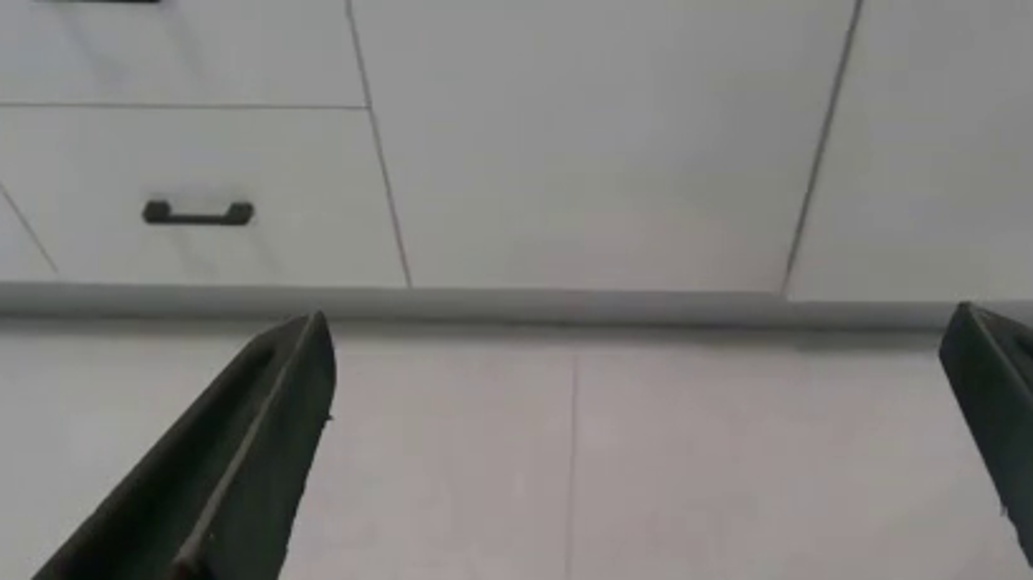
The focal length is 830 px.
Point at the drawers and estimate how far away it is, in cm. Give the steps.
Position in the image: (155, 138)
Opposite edges: (16, 198), (383, 198)
Span in the image = 383 - 16 = 367 px
True span: about 35.0 cm
Distance from the camera = focal length * true span / span in the image = 830 * 35.0 / 367 = 79.2 cm
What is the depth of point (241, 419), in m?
0.110
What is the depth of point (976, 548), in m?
0.799
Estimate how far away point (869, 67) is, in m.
0.661
